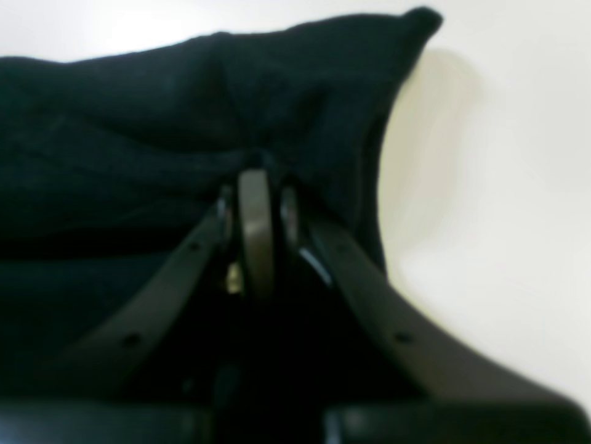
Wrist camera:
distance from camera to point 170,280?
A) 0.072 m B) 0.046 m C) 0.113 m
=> A) 0.072 m
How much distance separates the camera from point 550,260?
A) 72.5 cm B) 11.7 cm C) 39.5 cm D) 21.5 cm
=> B) 11.7 cm
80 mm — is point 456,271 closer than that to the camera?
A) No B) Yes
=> A) No
